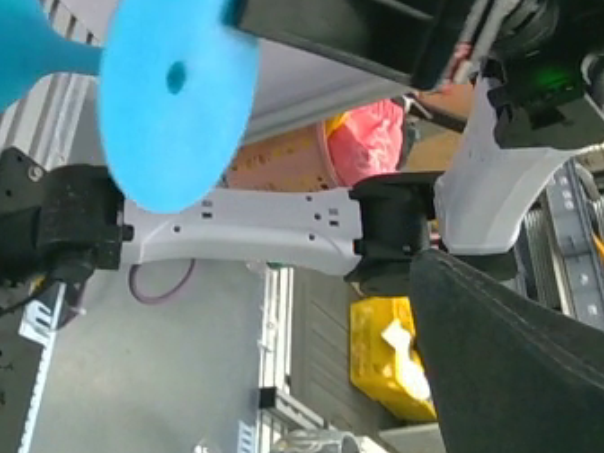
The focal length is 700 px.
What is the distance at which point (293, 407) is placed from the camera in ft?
3.33

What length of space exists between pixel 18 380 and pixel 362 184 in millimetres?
344

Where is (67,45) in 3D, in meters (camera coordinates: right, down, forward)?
(-0.071, -0.055, 0.202)

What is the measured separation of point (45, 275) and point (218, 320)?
38.7cm

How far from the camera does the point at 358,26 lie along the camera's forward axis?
242 mm

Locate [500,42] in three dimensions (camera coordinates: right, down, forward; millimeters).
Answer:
(88, -83, 320)

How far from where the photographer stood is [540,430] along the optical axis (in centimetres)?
9.7

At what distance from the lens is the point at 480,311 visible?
0.378ft

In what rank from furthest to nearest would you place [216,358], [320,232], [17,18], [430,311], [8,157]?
1. [216,358]
2. [8,157]
3. [320,232]
4. [17,18]
5. [430,311]

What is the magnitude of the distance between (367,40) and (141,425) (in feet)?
1.97

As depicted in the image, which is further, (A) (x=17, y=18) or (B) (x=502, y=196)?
(B) (x=502, y=196)

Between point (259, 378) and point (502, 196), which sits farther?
point (259, 378)

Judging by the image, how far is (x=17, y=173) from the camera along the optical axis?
0.64 meters

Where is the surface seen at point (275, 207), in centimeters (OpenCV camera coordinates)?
(-2.2, -1.6, 57.5)

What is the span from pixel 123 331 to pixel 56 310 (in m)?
0.10

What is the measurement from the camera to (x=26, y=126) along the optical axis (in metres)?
0.67

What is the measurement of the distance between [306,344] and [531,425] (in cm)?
291.9

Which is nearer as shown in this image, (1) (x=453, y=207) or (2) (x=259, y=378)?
(1) (x=453, y=207)

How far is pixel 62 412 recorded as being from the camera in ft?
2.11

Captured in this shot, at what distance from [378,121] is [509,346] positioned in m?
0.90

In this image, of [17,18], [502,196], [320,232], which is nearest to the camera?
[17,18]

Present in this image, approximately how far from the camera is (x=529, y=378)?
0.10m

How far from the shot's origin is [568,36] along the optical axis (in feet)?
1.13
